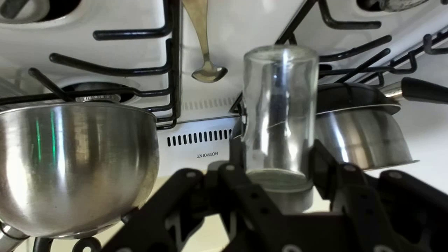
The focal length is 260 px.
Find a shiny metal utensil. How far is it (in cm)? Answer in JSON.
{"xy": [79, 155], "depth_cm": 26.1}
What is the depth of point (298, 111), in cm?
14.5
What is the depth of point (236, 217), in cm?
10.1
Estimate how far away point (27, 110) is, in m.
0.25
